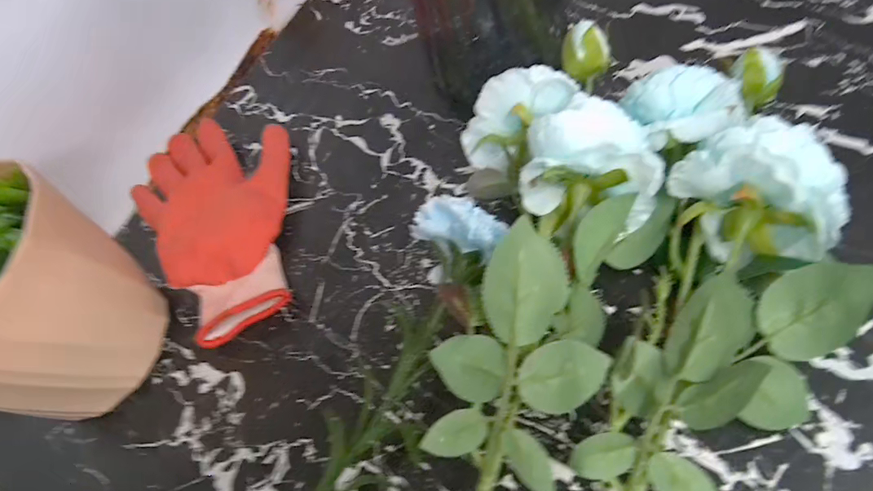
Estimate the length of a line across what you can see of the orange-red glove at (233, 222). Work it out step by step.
Physical span ~ 9.6 cm
Edges: (158, 254), (285, 201)
Apparent span = sqrt((285 - 158)**2 + (254 - 201)**2) = 138 px
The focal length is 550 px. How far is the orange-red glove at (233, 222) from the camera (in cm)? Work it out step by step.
Depth = focal length * physical span / apparent span = 550 * 9.6 / 138 = 38.3 cm
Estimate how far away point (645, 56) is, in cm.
37.5
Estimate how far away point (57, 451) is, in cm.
37.5
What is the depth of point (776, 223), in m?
0.248
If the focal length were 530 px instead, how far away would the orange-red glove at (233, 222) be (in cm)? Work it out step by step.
Depth = focal length * physical span / apparent span = 530 * 9.6 / 138 = 36.9 cm
